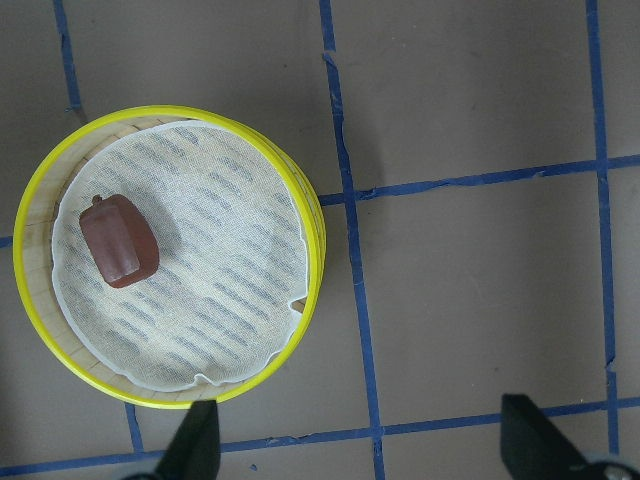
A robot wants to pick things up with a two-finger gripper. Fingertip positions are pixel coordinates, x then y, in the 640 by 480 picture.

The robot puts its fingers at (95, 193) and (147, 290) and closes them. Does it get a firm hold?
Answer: Yes

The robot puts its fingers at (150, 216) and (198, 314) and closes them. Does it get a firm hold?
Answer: No

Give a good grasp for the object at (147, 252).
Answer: [[88, 259], [173, 221]]

